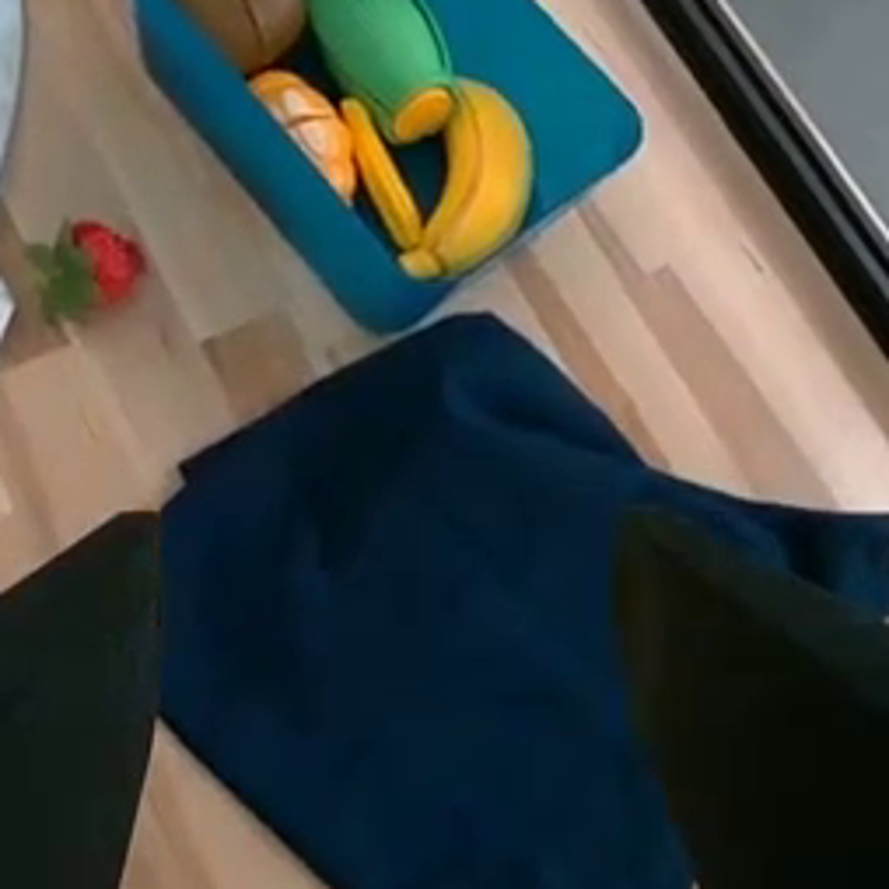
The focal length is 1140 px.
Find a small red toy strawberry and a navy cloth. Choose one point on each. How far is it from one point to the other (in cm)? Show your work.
Small red toy strawberry: at (89, 267), depth ≈ 41.3 cm
Navy cloth: at (393, 677), depth ≈ 40.0 cm
Offset across the image ≈ 18.1 cm
Depth offset = 41.3 - 40.0 = 1.3 cm
Straight-line distance = √(offset across the image² + depth offset²) = √(18.1² + 1.3²) = 18.1 cm
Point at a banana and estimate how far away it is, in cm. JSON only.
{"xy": [477, 215], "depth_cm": 44.9}
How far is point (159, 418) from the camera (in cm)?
42.7
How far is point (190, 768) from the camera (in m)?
0.384
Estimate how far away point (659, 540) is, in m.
0.096
